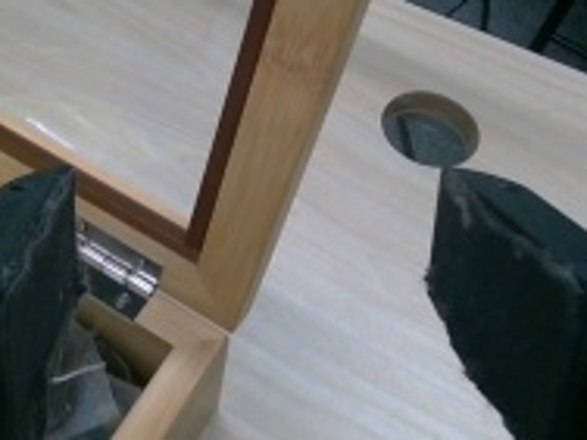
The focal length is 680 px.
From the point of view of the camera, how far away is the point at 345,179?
339 millimetres

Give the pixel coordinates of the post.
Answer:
(307, 48)

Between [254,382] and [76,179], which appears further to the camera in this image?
[254,382]

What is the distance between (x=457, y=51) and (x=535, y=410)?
0.346 metres

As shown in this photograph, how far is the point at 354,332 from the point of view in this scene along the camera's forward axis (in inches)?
11.72

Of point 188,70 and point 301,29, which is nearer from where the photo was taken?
point 301,29

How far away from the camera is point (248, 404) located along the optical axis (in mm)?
275

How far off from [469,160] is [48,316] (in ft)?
0.984

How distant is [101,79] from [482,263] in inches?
5.82

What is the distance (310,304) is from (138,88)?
5.49 inches

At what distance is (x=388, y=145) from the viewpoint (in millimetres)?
354

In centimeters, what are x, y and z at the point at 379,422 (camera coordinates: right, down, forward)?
(3.2, 7.9, 28.0)

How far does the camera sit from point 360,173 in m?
0.342

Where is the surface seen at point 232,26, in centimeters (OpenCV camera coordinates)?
(-1.6, -5.2, 17.9)

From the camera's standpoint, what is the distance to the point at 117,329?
0.218 m

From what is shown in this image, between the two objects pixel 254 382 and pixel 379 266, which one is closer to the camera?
pixel 254 382

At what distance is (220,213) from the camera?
190 millimetres

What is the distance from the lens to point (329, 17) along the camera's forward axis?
14.9cm
